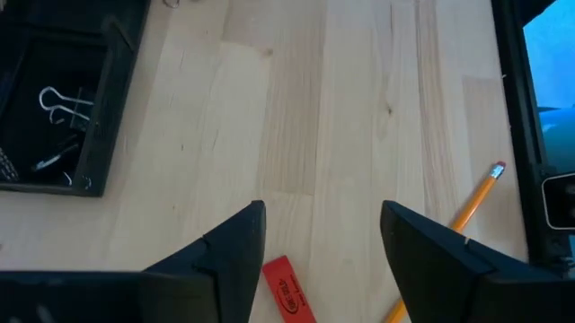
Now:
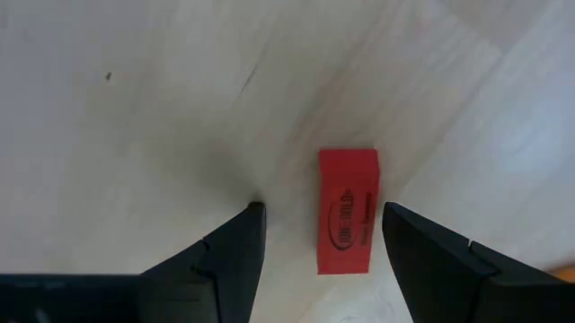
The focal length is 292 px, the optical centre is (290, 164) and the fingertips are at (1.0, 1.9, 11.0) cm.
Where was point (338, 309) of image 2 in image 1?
out of view
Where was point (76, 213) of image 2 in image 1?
out of view
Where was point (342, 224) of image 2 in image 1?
[287, 298]
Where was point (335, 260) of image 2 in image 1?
[293, 319]
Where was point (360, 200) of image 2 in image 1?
[289, 281]
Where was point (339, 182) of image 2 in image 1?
[274, 276]
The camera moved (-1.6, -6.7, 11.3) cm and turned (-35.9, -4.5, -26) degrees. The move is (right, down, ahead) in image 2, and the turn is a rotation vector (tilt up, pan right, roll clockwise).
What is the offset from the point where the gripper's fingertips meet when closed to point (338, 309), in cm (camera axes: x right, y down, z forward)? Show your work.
Same point in image 1: out of view, so can't triangulate
Depth by eye ~ 13.1 cm
Right of the camera = (x - centre x) * depth / focal length = (338 - 290) * 13.1 / 292 = 2.2 cm
Down from the camera = (y - centre y) * depth / focal length = (309 - 164) * 13.1 / 292 = 6.5 cm
Offset = (right, down, depth) - fingertips = (2.2, 6.5, 13.1) - (1.0, 1.9, 11.0) = (1.2, 4.6, 2.1) cm
If I closed now, would that point be between the fingertips? no
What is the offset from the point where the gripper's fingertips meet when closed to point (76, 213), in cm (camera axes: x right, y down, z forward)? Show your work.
Same point in image 1: out of view, so can't triangulate
Depth by eye ~ 10.4 cm
Right of the camera = (x - centre x) * depth / focal length = (76 - 290) * 10.4 / 292 = -7.6 cm
Down from the camera = (y - centre y) * depth / focal length = (213 - 164) * 10.4 / 292 = 1.7 cm
Offset = (right, down, depth) - fingertips = (-7.6, 1.7, 10.4) - (1.0, 1.9, 11.0) = (-8.6, -0.2, -0.6) cm
If I closed now, would that point be between the fingertips? no
